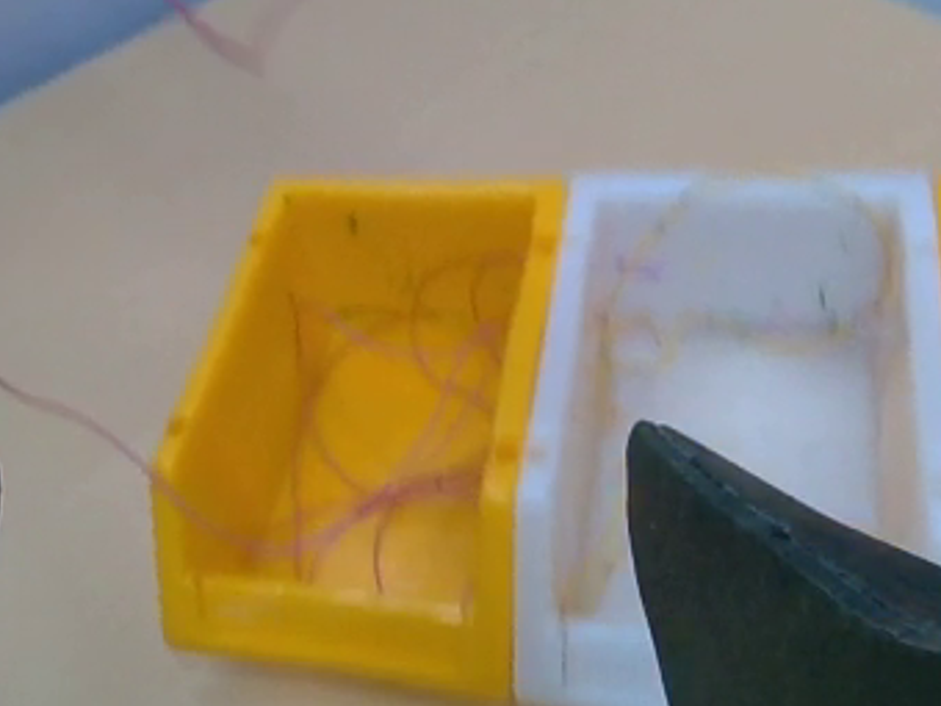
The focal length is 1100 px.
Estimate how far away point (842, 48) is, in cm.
53.5
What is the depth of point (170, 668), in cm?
39.5
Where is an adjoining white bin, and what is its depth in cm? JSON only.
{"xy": [756, 314], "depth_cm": 41.5}
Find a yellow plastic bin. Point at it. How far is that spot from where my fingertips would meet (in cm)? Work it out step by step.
Where the fingertips would meet: at (307, 456), depth ≈ 14.9 cm
Yellow plastic bin: at (336, 460), depth ≈ 43.5 cm
Forward = object depth - fingertip depth = 43.5 - 14.9 = 28.6 cm
Right of the fingertips ≈ 0.1 cm
Down from the fingertips ≈ 3.9 cm
Straight-line distance = sqrt(forward^2 + right^2 + down^2) = sqrt(28.6^2 + 0.1^2 + 3.9^2) = 28.9 cm
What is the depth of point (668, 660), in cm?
13.1
